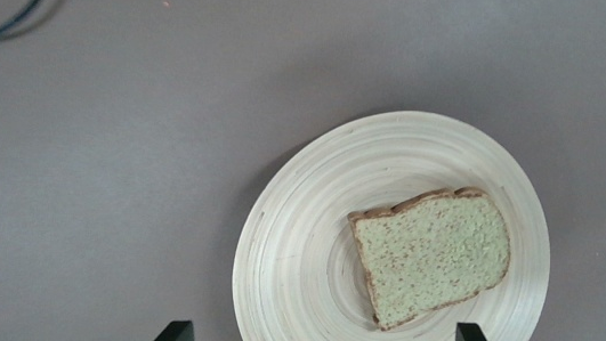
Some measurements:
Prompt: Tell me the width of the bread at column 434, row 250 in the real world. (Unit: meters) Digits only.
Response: 0.143

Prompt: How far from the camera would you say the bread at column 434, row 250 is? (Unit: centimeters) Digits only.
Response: 41.7

